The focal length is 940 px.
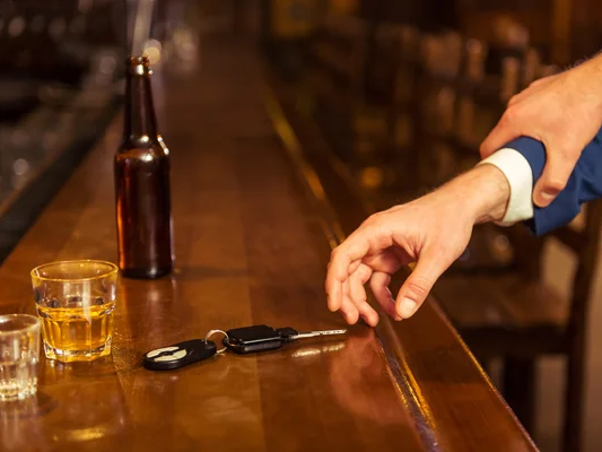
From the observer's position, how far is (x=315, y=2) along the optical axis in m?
13.3

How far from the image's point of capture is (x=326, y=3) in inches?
524

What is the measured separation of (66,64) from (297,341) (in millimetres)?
6382

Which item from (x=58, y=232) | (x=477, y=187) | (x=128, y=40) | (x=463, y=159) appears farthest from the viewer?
(x=128, y=40)

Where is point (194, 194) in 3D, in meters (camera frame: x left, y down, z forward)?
(0.22, -0.07, 1.98)

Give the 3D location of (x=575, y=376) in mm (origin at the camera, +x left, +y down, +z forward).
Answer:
(-688, 378, 2355)

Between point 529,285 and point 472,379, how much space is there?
185 centimetres

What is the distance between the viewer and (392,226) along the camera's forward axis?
117 centimetres

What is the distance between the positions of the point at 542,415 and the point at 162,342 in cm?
254

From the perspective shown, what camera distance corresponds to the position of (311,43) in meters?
11.2

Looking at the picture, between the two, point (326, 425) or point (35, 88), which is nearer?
point (326, 425)

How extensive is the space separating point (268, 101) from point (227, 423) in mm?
3229

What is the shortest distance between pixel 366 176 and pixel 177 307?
4.16m

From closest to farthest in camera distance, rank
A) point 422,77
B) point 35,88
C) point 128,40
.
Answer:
point 422,77
point 35,88
point 128,40

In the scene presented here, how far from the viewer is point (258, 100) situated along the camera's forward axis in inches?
160

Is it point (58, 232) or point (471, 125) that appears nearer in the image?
point (58, 232)

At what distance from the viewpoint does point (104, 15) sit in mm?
8473

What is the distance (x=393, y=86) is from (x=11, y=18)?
104 inches

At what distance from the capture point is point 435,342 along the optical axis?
3.70 ft

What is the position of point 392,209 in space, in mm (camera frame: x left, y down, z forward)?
(-117, -21, 1197)

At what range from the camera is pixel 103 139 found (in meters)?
2.69

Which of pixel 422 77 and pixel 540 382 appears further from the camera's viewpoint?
pixel 422 77

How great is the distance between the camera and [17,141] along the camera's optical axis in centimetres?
329
